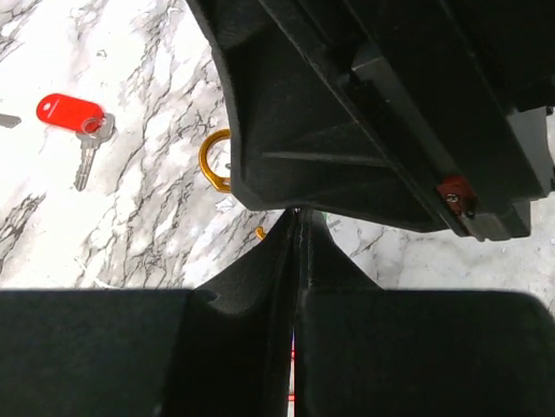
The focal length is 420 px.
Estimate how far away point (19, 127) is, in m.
0.28
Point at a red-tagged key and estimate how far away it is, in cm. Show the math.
Location: (76, 115)
Edges: (65, 128), (74, 97)
Apparent span = √((74 - 65)² + (128 - 97)²) = 32 px
Physical span ≈ 2.2 cm
Distance from the camera = focal length · physical span / apparent span = 420 · 2.2 / 32 = 28.9 cm
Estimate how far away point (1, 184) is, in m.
0.27
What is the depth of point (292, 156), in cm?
11.4
